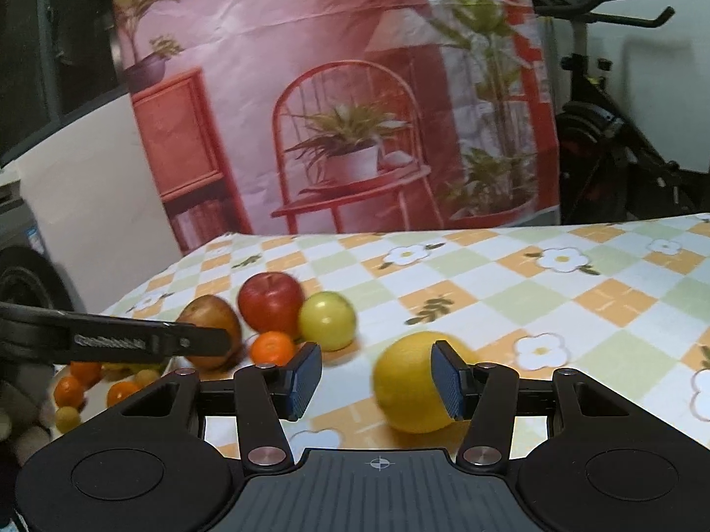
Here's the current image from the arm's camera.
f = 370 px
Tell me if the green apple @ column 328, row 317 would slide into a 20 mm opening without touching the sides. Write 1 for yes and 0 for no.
0
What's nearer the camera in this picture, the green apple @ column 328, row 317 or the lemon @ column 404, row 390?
the lemon
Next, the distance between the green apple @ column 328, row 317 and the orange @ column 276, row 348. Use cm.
4.7 cm
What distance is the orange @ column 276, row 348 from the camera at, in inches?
10.5 in
